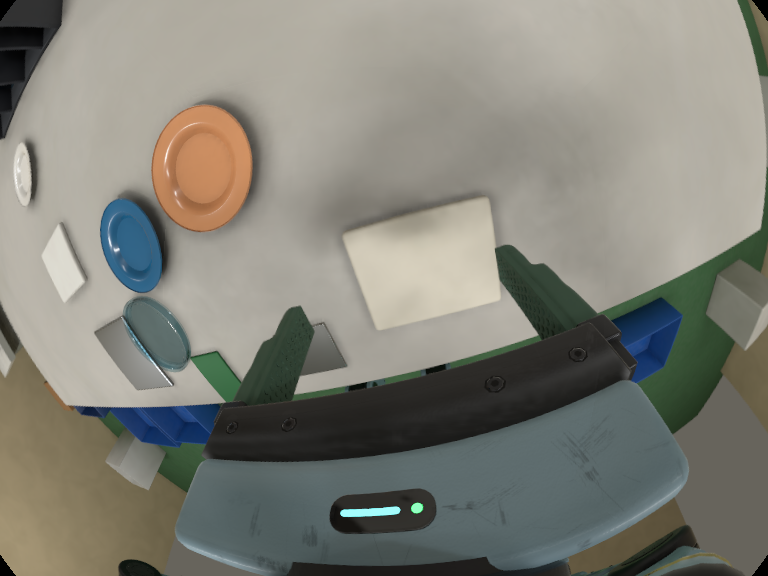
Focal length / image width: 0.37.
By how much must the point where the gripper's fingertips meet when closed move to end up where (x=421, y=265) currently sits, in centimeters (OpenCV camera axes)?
(2.0, -1.9, 5.4)

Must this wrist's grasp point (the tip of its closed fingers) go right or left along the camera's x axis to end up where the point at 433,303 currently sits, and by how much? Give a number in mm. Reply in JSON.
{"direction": "right", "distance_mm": 31}

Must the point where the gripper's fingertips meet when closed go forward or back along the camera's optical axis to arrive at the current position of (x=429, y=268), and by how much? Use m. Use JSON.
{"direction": "forward", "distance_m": 0.055}

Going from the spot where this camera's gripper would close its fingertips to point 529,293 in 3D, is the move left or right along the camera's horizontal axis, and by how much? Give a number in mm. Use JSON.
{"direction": "right", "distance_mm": 50}

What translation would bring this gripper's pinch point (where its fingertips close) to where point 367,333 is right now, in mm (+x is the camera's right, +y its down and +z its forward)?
(-23, 38, 96)

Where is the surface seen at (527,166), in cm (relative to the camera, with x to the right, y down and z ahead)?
(10.7, -9.0, 17.7)

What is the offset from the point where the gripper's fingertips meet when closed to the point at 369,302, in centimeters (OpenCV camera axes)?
(-2.0, 0.9, 6.9)

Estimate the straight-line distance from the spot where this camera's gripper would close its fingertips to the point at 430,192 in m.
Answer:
0.083

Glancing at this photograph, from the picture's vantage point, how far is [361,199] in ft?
0.632

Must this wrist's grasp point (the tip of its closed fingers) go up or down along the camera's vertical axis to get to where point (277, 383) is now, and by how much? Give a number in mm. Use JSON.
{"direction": "down", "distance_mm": 38}

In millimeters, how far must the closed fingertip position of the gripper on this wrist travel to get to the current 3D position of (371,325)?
98

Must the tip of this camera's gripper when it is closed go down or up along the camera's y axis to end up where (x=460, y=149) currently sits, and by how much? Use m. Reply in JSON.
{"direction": "up", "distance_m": 0.099}

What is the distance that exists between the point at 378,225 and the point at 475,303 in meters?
0.101

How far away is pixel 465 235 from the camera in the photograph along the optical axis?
0.195 meters

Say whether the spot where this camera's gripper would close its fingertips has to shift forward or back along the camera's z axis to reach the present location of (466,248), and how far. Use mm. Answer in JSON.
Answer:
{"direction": "forward", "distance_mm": 47}

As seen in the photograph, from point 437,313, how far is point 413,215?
8.3 centimetres

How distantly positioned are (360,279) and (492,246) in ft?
0.337

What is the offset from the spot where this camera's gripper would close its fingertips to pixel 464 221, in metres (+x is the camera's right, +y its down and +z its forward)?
(0.049, -0.049, 0.037)

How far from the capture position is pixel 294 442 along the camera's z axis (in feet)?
0.188

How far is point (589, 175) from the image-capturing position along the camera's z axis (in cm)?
17.6
